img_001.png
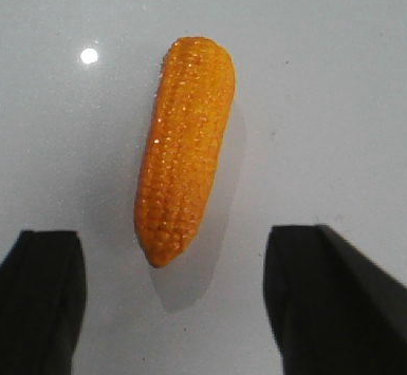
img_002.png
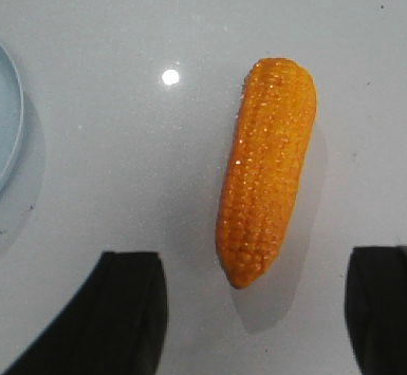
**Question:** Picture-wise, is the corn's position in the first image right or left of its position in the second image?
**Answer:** Left.

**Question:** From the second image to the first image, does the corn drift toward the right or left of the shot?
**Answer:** Left.

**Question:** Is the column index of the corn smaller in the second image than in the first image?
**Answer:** No.

